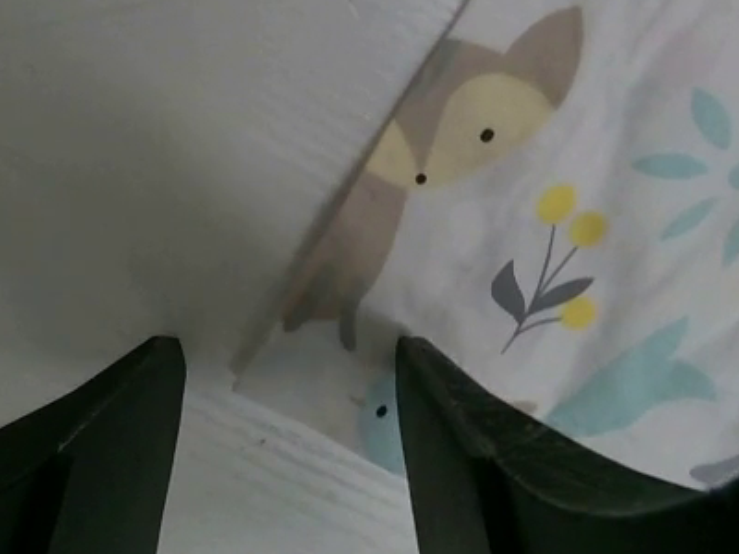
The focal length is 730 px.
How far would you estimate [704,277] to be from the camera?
0.154 metres

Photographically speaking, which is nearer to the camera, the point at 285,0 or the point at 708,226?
the point at 285,0

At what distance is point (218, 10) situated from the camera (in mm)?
126

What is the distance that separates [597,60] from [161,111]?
3.20 inches

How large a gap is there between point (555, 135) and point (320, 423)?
76mm

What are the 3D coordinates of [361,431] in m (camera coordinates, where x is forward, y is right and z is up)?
(0.158, -0.002, -0.034)

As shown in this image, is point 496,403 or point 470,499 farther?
point 496,403

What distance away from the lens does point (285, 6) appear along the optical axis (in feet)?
0.418

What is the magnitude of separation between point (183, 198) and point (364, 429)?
0.063m

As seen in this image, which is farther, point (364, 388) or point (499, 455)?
point (364, 388)

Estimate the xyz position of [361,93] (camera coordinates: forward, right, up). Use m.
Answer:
(0.134, -0.002, 0.034)

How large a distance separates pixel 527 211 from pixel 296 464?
0.073 metres

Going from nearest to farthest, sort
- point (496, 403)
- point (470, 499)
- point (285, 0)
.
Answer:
point (470, 499)
point (496, 403)
point (285, 0)

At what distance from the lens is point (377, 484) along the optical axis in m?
0.163

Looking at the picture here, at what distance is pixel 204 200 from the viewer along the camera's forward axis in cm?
13.8

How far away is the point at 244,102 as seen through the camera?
0.132m

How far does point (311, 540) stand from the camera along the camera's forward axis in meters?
0.167

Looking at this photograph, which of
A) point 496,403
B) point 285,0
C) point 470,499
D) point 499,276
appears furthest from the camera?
point 499,276

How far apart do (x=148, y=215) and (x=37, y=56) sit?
0.035 meters

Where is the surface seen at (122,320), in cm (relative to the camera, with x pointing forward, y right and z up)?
(14.4, -5.0, -0.9)

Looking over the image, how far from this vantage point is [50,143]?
0.131 m

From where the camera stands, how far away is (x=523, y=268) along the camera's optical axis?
0.489ft

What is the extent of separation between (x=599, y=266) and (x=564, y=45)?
4.5 cm
